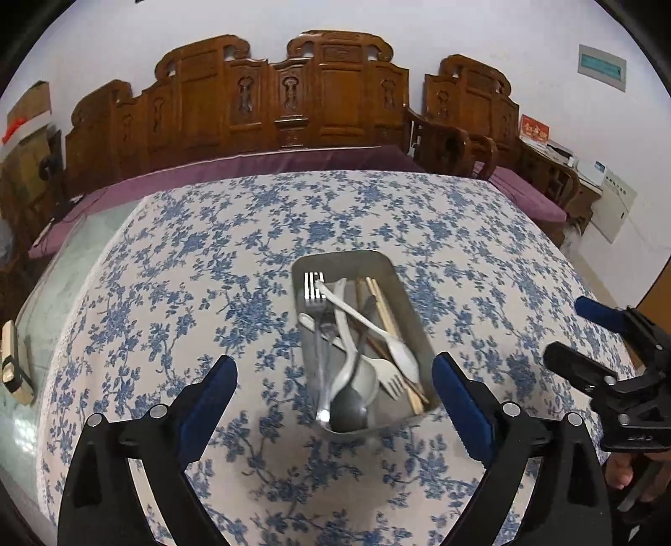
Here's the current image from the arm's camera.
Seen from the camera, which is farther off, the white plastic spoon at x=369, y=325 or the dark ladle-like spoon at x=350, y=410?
The white plastic spoon.
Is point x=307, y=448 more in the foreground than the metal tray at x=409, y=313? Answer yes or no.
Yes.
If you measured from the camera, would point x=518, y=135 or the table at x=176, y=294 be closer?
The table at x=176, y=294.
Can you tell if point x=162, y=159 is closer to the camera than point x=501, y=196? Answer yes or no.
No.
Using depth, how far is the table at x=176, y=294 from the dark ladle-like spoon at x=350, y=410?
290 millimetres.
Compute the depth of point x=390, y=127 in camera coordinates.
1120 millimetres.
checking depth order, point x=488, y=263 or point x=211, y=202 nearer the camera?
Point x=488, y=263.
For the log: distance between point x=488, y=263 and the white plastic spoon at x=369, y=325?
289 millimetres.
